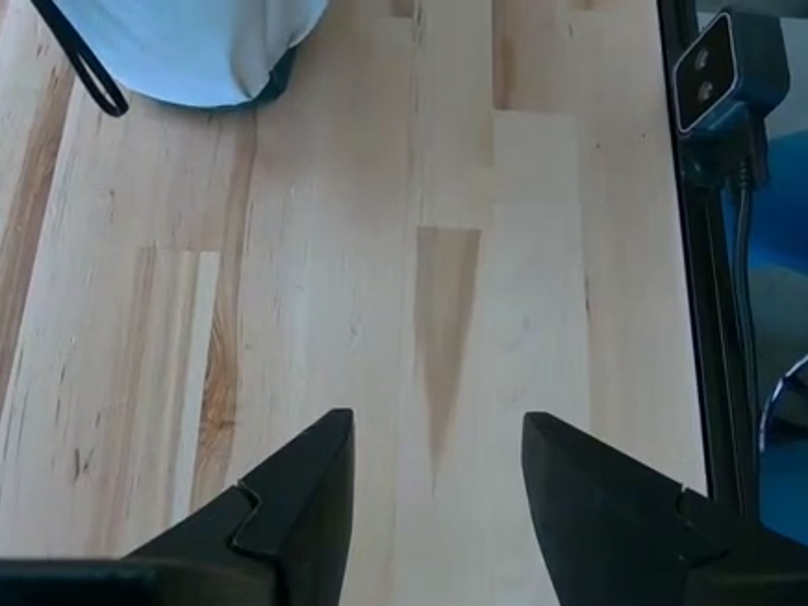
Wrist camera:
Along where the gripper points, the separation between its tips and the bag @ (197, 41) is 7.0 inches.
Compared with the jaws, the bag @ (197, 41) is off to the left.
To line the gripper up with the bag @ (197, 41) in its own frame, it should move 3.5 inches left and 3.4 inches up.
